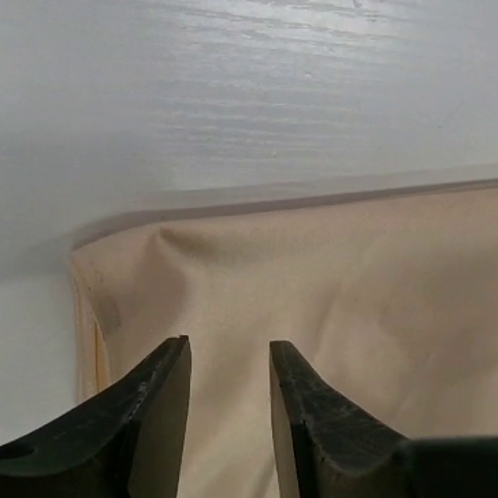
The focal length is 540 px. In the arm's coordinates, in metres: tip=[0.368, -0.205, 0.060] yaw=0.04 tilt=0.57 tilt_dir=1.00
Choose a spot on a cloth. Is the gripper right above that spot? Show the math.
Cloth: at (450, 305)
Going straight down, the gripper lands at: (191, 292)
Offset right in the image ≈ 0.114 m
Offset up in the image ≈ -0.028 m
Image right, in the arm's axes = (cos(yaw), sin(yaw)) = (cos(0.04), sin(0.04)) = (0.999, 0.040)
Image up, in the arm's axes = (-sin(yaw), cos(yaw)) = (-0.040, 0.999)
Move = offset right × image right + offset up × image up = 0.114 × (0.999, 0.040) + (-0.028) × (-0.040, 0.999) = (0.115, -0.023) m
Target = tip + move = (0.368, -0.205) + (0.115, -0.023) = (0.483, -0.228) m
Length of the move = √(0.115² + (-0.023)²) = 0.117 m
Lined up (within 0.02 m)? 0.117 ≥ 0.02, so no
